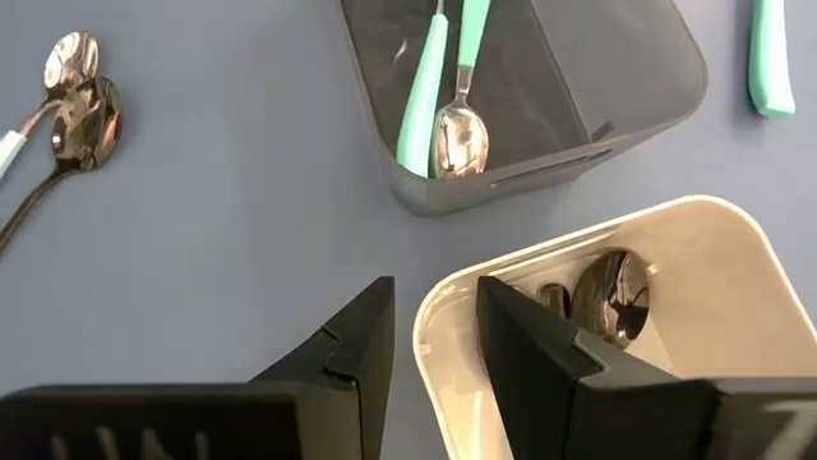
Seen from the camera, is the motion right or left when the hand shifts sideways from where the dark utensil handle seen at [60, 173] is to where the teal handle seen at [770, 84] is?
right
Knock the dark utensil handle seen at [60, 173] into the teal handle seen at [770, 84]: which way does the teal handle seen at [770, 84] go on camera, left or right?
right
Looking from the bottom of the picture upward, is the teal handle seen at [770, 84] seen earlier than the dark utensil handle seen at [60, 173]?
no
